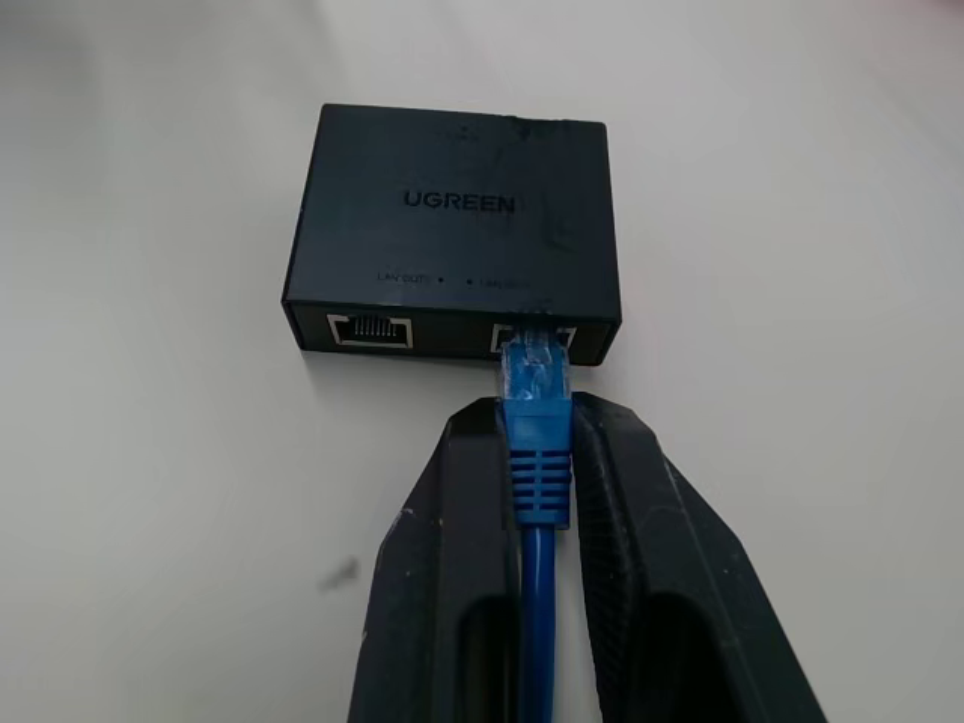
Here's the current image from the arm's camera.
is the small black box over 8 cm wide
Yes or no?
no
camera to the small black box distance pls
(in centimetres)
10.2 cm
